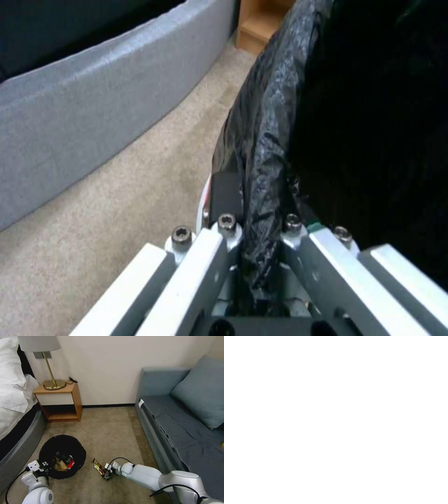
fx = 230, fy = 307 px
how much further is pixel (x=190, y=149) than pixel (x=29, y=126) from the cam
In centimetres, please. Reply in plain English. -> Looks like 21.0 centimeters.
What's the range from the camera to pixel (x=104, y=57), in centimetres? Reply in plain English. -> The depth is 42.8 centimeters.
Give me the depth of pixel (x=199, y=132). In centimetres, please. Reply in plain English. -> 61.3 centimeters from the camera.
Estimate depth: pixel (x=66, y=92). In centimetres, please. Reply in plain English. -> It's roughly 39.2 centimeters from the lens.
Pick the nearer of pixel (x=72, y=85) and pixel (x=258, y=39). Reply in plain English. -> Pixel (x=72, y=85), by the look of it.
What's the distance between pixel (x=104, y=57) and pixel (x=190, y=149), in centimetres? Reply in plain English. -> 24.1 centimeters
Pixel (x=258, y=39) to pixel (x=72, y=85), how far, in centimetres? Reply in plain English. -> About 64.0 centimeters.
